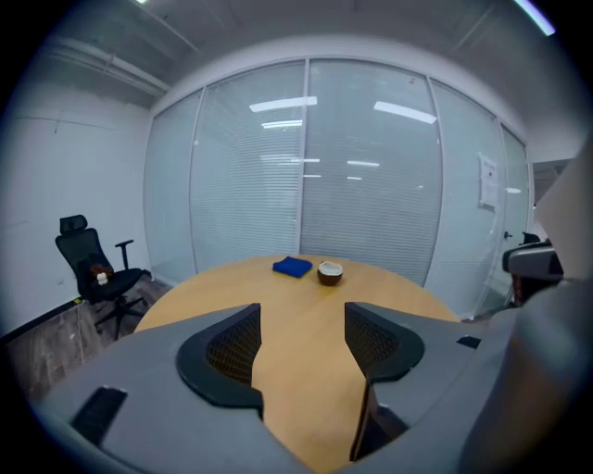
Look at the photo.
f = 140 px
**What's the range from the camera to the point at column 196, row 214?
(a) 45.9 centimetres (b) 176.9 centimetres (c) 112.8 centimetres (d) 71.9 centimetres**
(c) 112.8 centimetres

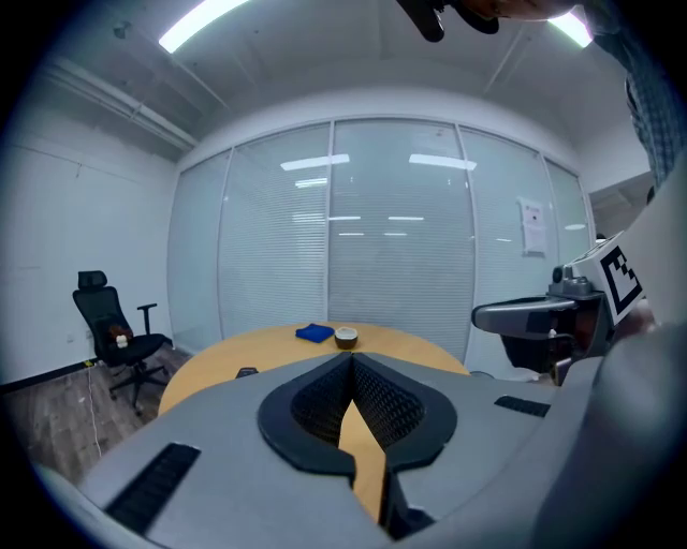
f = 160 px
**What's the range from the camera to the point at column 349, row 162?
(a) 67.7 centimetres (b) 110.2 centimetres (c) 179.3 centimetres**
(b) 110.2 centimetres

